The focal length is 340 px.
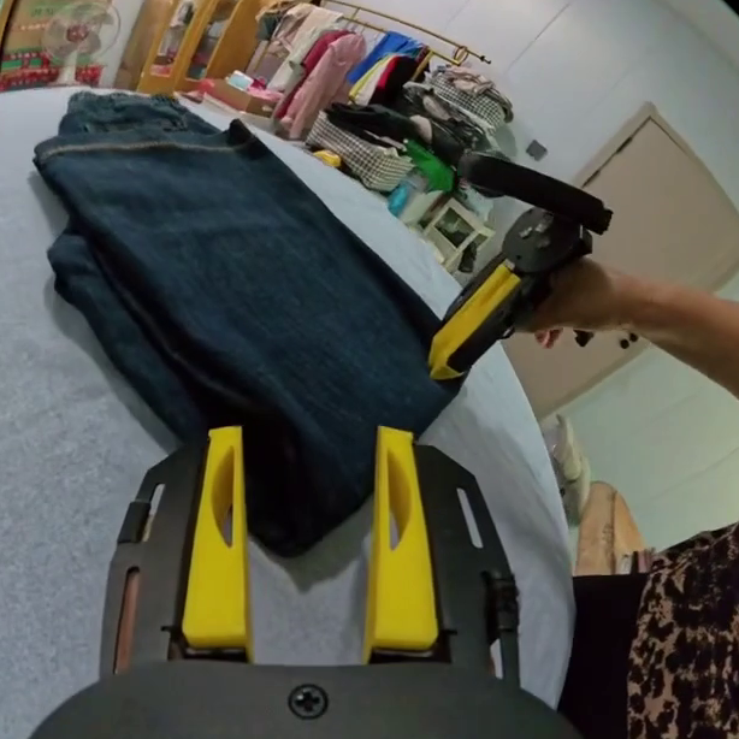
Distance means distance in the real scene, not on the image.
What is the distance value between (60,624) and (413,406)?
0.262 m

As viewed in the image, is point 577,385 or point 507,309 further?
point 577,385

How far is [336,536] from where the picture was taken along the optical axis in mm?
177

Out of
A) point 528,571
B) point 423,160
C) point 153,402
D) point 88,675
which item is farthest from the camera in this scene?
point 423,160

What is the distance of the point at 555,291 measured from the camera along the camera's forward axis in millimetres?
267

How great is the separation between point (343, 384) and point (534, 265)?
17.7 centimetres

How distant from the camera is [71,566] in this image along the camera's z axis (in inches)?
3.41

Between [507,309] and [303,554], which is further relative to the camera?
[507,309]

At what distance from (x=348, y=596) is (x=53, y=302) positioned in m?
0.252

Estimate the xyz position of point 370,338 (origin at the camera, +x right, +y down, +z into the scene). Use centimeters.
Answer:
(0.1, -2.6, 28.8)

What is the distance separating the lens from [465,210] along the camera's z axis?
71.37 inches

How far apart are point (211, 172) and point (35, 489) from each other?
0.333m

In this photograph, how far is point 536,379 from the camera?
2.224 meters

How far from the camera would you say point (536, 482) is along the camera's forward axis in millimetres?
381

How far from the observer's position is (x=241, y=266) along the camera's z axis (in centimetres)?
24.4

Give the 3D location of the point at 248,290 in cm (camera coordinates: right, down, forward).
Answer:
(-8.4, -5.9, 23.3)

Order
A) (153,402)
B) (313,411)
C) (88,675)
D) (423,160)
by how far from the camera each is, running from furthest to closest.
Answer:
1. (423,160)
2. (313,411)
3. (153,402)
4. (88,675)

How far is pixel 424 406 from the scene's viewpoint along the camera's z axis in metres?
0.281

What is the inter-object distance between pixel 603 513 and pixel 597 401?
0.865m

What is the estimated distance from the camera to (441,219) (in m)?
1.919

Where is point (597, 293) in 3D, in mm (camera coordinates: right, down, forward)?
(188, -69, 252)

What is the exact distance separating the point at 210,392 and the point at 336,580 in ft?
0.395

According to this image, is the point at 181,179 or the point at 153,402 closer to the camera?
the point at 153,402
